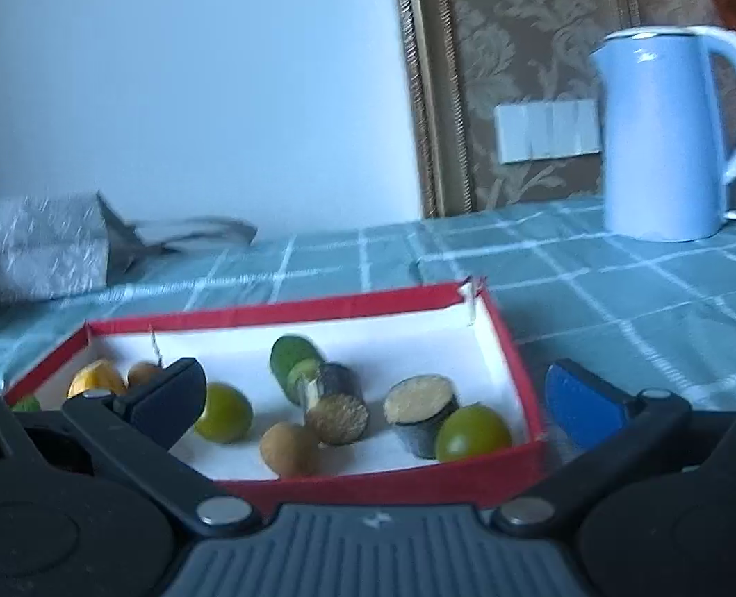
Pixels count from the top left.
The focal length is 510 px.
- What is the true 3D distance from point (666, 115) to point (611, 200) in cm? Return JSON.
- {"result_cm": 12.1}
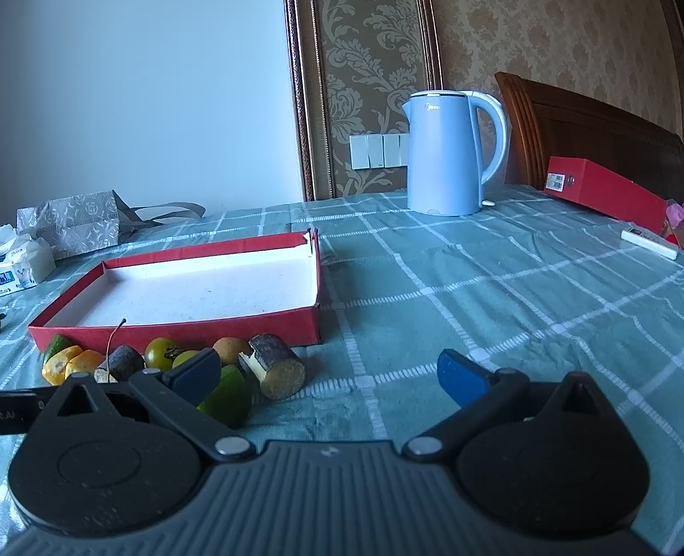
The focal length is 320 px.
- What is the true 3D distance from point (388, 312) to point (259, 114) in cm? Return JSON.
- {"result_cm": 69.1}
